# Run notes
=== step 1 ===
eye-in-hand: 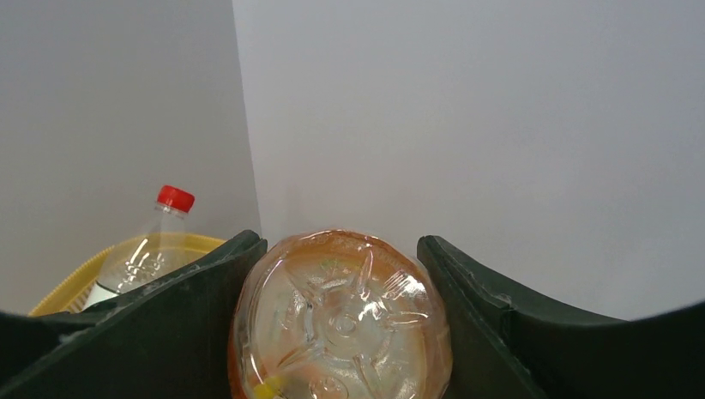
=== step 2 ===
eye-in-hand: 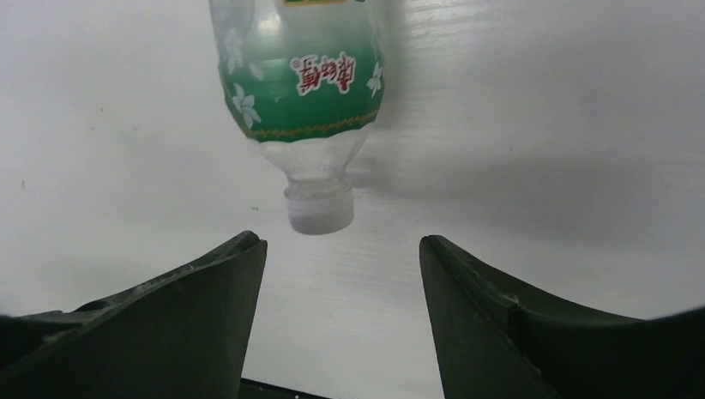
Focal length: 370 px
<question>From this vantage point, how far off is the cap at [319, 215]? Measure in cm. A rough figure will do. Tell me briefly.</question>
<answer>About 15 cm.</answer>
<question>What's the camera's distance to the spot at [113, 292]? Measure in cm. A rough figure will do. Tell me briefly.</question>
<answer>Maybe 30 cm.</answer>
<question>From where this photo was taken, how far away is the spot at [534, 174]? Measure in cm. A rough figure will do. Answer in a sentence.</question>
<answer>Its depth is about 17 cm.</answer>
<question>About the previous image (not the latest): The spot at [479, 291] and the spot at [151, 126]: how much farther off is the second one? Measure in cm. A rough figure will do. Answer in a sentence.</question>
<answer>Depth difference is 32 cm.</answer>
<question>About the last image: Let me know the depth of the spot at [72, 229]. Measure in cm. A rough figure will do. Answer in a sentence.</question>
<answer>The camera is 28 cm from the spot at [72, 229].</answer>
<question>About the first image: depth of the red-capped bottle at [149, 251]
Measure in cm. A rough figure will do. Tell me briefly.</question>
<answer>Maybe 35 cm.</answer>
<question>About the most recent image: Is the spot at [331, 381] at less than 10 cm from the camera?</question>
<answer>No</answer>
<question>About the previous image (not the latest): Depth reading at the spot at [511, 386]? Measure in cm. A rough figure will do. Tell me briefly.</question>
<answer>About 8 cm.</answer>
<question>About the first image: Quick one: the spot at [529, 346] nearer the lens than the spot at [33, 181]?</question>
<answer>Yes</answer>
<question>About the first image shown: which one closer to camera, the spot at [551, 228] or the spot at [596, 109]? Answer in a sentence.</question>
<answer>The spot at [596, 109] is closer to the camera.</answer>
